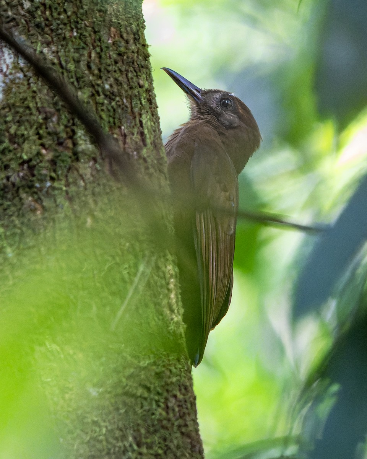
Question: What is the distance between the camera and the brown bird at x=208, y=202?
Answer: Around 42.1 cm.

